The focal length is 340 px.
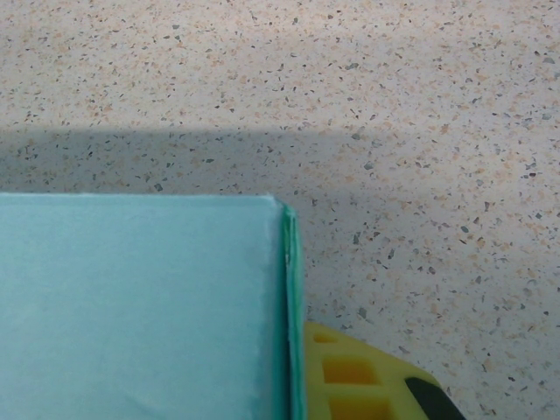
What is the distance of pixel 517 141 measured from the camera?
0.532 feet

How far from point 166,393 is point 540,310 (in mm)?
147

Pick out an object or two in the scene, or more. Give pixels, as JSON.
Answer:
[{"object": "upright teal wall", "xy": [140, 306]}]

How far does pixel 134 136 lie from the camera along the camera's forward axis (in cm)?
18.0

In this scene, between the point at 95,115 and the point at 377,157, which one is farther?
the point at 95,115

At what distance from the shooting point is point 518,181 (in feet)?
0.51

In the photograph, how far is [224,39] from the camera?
7.81 inches

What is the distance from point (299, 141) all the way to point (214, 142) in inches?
1.70

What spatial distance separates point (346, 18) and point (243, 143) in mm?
99

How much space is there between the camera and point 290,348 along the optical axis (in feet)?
0.24

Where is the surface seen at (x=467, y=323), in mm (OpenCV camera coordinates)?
(75, 44, 137)

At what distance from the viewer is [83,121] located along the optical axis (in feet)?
0.61

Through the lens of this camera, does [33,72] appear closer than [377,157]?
No

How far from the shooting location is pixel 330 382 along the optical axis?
0.07 meters

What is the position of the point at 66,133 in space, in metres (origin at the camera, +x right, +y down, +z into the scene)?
(-0.117, -0.043, 0.184)

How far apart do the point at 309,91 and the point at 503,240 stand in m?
0.12

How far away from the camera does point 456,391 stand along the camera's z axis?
129 mm

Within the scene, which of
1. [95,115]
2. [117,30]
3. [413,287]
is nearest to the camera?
[413,287]
